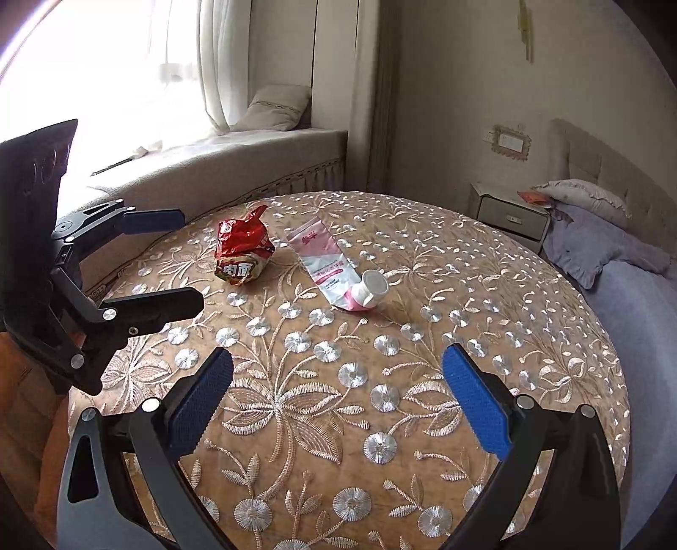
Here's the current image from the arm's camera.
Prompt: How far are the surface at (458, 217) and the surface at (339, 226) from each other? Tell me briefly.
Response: Approximately 0.285 m.

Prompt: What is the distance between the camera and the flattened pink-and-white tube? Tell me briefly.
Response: 0.312 m, roughly.

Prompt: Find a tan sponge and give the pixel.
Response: I don't see a tan sponge.

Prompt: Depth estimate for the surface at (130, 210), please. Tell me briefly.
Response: 0.149 m or so.

